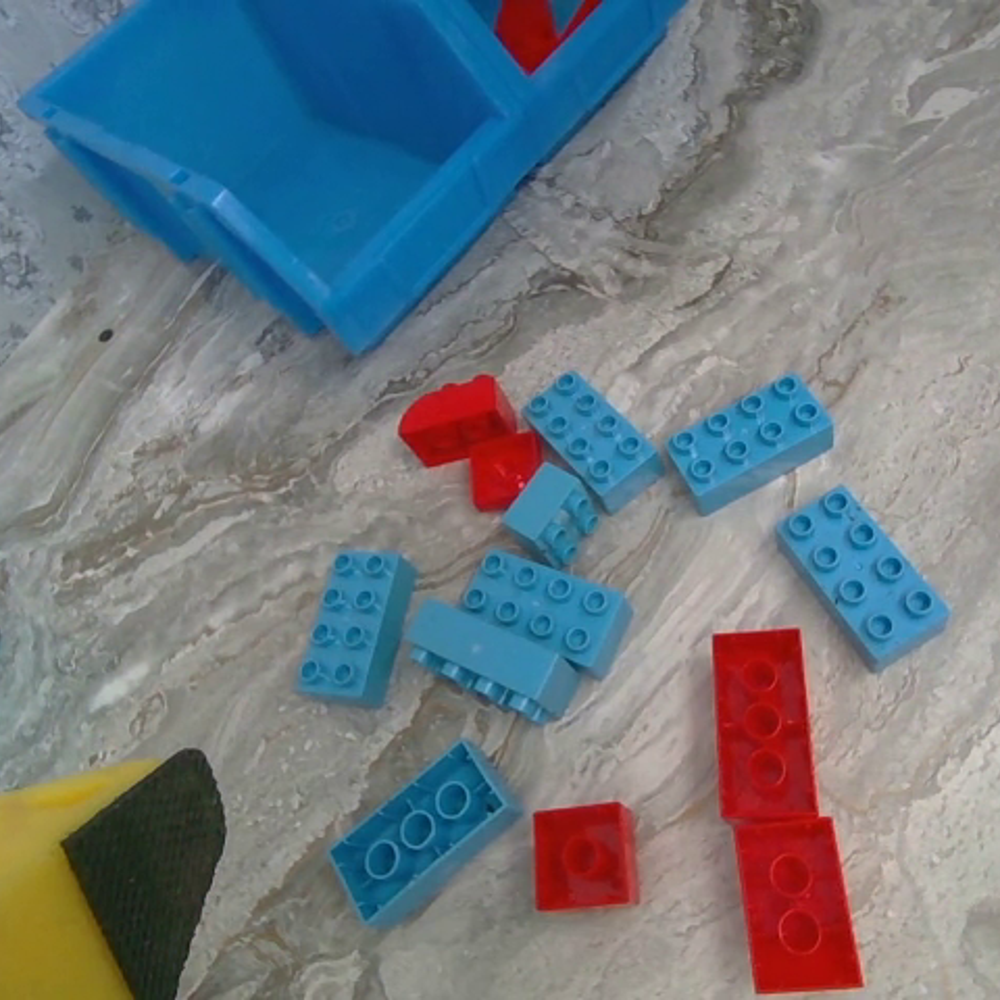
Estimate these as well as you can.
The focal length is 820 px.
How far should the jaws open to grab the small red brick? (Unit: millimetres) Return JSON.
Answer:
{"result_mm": 34}
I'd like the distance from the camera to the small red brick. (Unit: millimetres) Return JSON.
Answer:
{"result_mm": 275}
